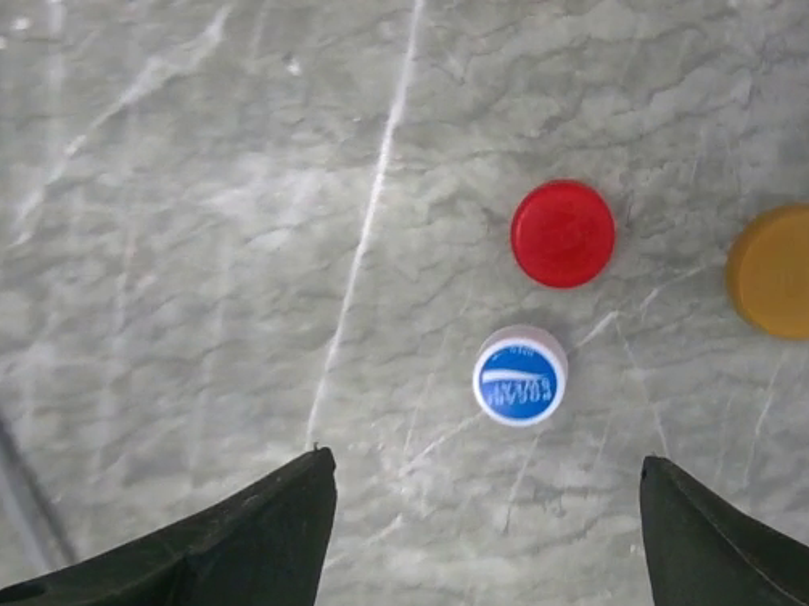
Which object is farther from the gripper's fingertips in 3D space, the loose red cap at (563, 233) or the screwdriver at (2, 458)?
screwdriver
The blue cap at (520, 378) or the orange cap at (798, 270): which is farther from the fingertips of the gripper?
orange cap
